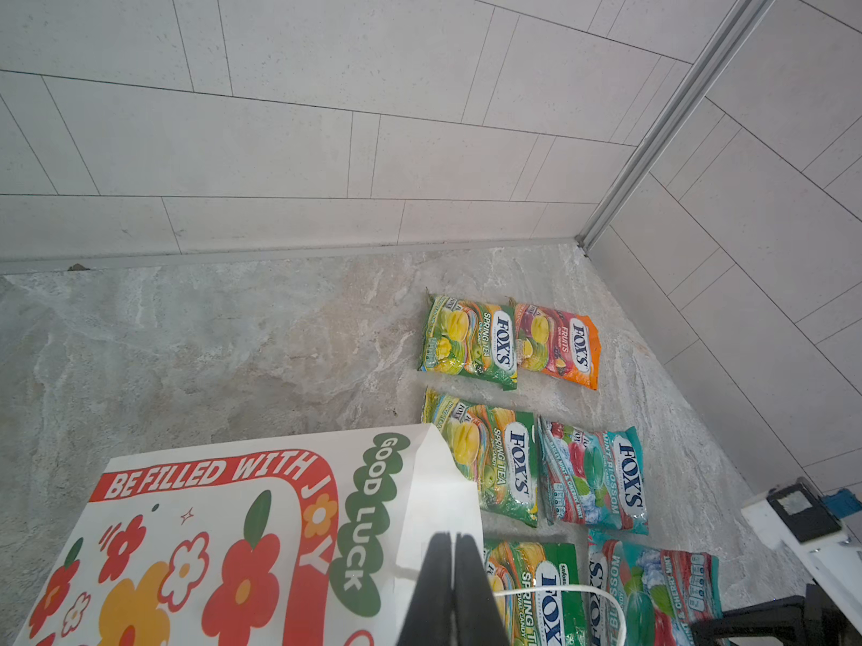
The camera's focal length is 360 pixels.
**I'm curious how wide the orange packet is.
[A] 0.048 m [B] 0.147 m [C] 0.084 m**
B

